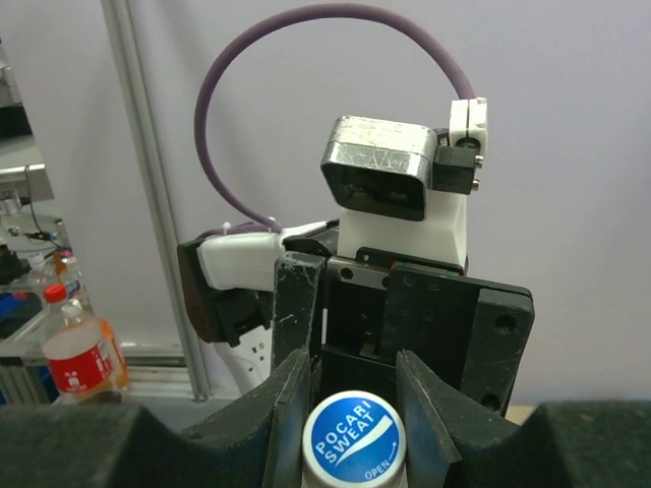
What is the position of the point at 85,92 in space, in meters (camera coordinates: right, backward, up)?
(-0.396, -0.764, 0.252)

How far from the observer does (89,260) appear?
0.909 meters

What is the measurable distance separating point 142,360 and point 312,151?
598 millimetres

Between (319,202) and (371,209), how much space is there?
55.4 centimetres

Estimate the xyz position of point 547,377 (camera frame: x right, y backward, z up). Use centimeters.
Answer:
(43.1, -81.8, -26.0)

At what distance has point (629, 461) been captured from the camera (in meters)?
0.029

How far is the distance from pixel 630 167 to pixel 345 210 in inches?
25.21

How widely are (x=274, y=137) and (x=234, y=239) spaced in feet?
0.991

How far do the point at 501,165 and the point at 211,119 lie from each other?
1.524ft

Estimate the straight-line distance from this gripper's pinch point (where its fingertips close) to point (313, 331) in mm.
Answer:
59

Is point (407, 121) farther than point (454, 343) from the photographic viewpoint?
Yes

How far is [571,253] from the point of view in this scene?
2.334ft

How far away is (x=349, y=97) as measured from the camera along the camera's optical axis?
66.7 centimetres

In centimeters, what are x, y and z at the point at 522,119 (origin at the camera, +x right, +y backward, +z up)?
(29.5, -64.0, 18.7)

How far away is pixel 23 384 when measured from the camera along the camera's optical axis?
3.486 feet

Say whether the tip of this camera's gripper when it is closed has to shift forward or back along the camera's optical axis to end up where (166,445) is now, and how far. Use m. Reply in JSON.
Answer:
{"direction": "back", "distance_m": 0.109}

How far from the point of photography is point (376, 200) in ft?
0.614

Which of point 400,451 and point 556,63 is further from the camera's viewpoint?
point 556,63

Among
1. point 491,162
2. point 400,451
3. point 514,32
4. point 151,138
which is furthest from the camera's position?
point 151,138

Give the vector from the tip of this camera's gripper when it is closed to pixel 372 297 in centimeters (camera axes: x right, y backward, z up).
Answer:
(1.3, -6.4, 1.2)

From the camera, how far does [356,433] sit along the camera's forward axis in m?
0.103

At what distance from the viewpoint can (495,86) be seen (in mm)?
629

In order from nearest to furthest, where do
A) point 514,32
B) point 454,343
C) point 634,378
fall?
1. point 454,343
2. point 514,32
3. point 634,378

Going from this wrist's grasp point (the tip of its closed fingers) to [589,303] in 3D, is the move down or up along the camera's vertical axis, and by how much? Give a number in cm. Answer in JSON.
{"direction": "down", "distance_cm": 6.8}

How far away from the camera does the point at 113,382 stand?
2.803ft

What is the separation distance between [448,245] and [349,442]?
116 mm

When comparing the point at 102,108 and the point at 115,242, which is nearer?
the point at 102,108
